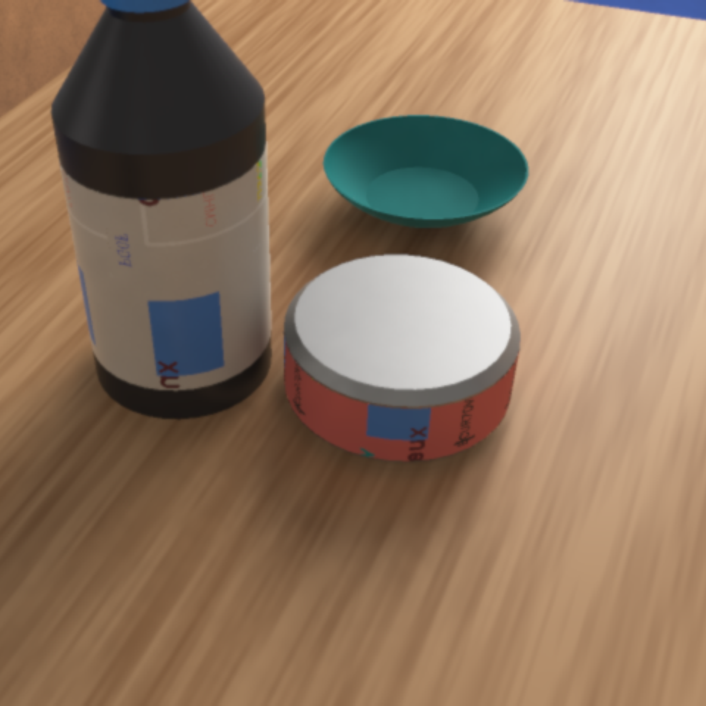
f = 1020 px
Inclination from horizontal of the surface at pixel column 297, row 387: 90 deg
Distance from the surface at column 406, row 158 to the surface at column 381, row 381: 0.20 m
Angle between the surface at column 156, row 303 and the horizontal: 90 deg
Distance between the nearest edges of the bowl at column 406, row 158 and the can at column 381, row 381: 0.04 m
